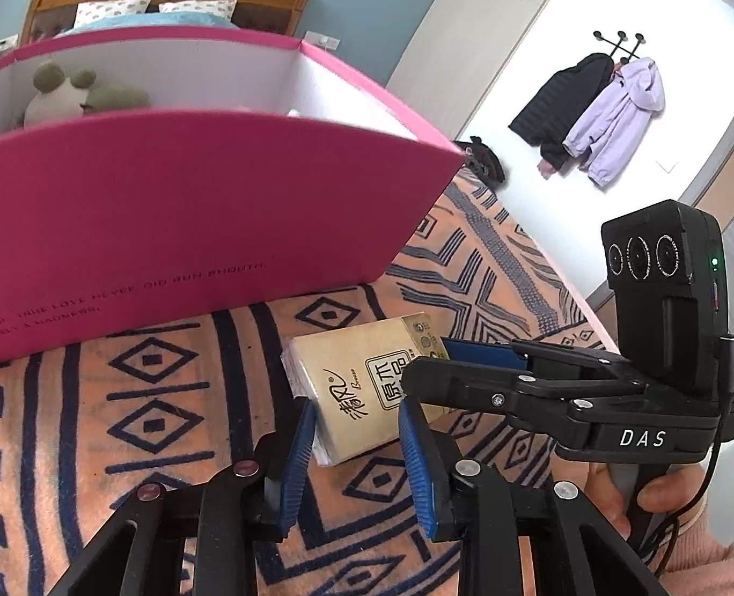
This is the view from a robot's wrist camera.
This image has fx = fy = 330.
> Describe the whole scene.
A large pink box with a white interior and a tan packet sit on an orange cloth with navy geometric patterns. Black gripper jaws with blue pads reach in from the bottom, and a hand holds another gripper marked DAS on the right. In the background, a black jacket and a lilac one hang on a white wall, and part of a bed is visible at the top left.
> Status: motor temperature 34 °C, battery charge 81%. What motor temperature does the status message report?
The motor temperature is reported as 34 °C.
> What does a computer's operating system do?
It manages the computer's hardware and lets other programs run on it.
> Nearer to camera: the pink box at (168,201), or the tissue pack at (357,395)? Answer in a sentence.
Of the pink box at (168,201) and the tissue pack at (357,395), the one in front from the camera's view is the pink box.
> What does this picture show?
It shows two black gripper devices around a tan packet with Chinese writing, next to a large pink box on an orange and navy patterned cloth.
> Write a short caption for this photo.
Black grippers reach for a tan packet beside a pink box on a patterned blanket.
